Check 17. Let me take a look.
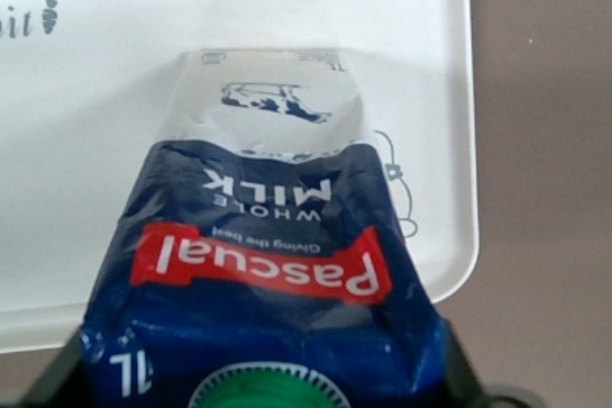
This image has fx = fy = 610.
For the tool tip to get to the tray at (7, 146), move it 13cm left, 3cm up and 14cm forward.
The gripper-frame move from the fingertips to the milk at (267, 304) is 0cm right, 3cm up and 5cm back.
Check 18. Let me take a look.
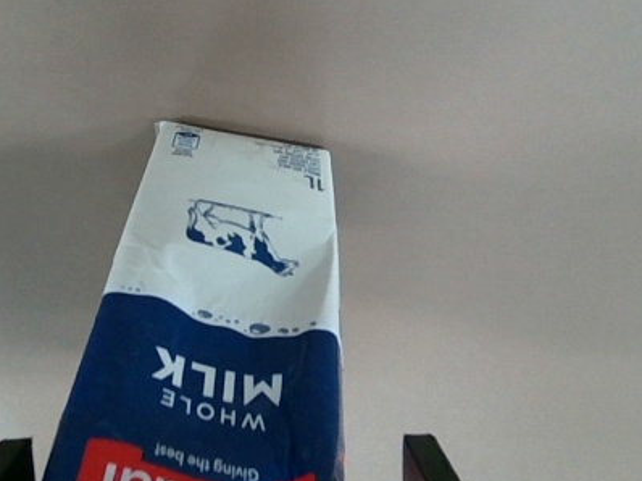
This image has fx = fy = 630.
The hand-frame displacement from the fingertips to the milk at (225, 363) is 0cm right, 2cm up and 0cm back.
